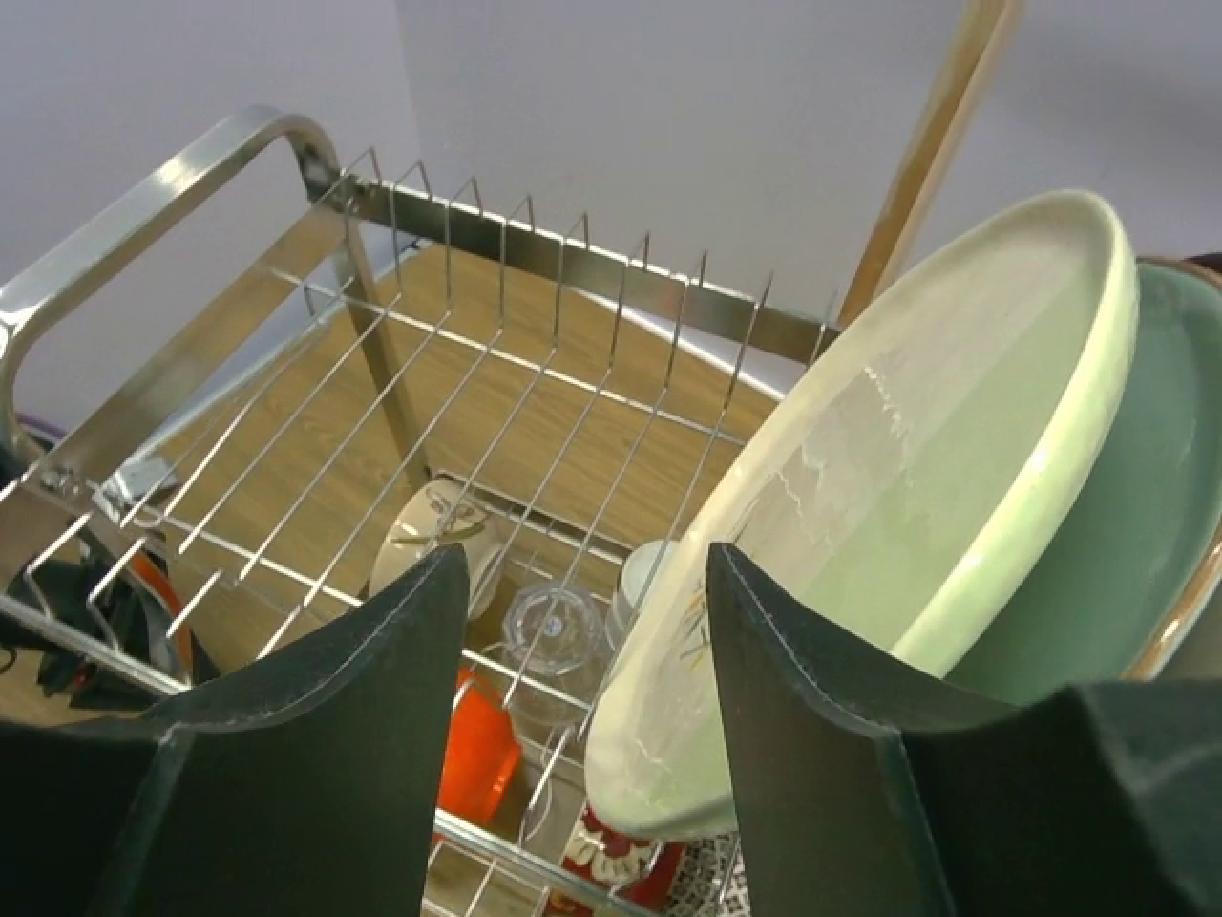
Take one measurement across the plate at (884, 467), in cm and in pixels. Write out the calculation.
Actual span ≈ 17.8 cm
Opposite edges: (632, 834), (1115, 218)
Span in pixels = √((1115 - 632)² + (834 - 218)²) = 783 px
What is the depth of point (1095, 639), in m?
0.154
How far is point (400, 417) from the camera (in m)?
0.527
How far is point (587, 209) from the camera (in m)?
0.803
